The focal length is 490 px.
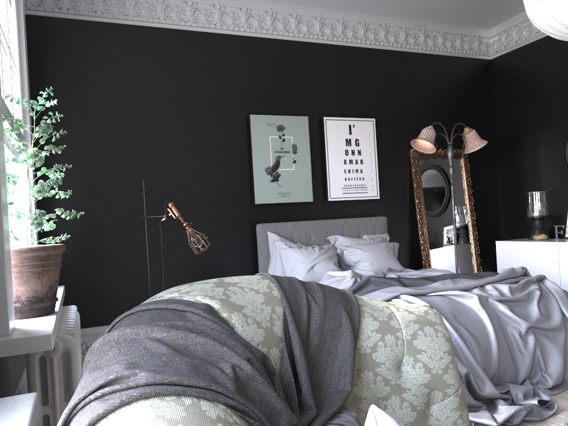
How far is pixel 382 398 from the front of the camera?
1.62 meters

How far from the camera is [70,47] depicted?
16.6 feet

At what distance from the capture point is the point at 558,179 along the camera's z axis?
637 cm

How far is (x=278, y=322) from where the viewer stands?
142 cm

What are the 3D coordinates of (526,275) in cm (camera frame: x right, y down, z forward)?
(223, 49, 452)

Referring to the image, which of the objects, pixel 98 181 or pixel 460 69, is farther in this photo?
pixel 460 69

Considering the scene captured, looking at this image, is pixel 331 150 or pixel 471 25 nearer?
pixel 331 150

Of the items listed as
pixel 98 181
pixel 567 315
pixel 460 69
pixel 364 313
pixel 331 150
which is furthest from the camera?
pixel 460 69

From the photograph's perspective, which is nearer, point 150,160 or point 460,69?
point 150,160

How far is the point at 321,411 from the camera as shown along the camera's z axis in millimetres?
1328

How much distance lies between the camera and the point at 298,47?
607cm

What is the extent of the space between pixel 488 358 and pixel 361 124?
371 centimetres

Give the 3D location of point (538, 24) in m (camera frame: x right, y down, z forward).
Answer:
(1.50, -1.16, 2.89)

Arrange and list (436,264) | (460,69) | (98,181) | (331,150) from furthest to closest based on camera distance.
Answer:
1. (460,69)
2. (436,264)
3. (331,150)
4. (98,181)

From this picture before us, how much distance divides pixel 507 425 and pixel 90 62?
495 cm

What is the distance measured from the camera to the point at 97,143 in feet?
16.9

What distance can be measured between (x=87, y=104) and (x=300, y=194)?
2567 millimetres

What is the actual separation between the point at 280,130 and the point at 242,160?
2.00 ft

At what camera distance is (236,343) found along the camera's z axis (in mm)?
1127

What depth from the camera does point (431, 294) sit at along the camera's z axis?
378 cm

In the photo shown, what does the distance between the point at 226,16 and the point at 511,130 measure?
4.27m

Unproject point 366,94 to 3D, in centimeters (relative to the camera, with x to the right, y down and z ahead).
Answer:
(109, -168, 644)

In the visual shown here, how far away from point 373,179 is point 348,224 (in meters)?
0.74
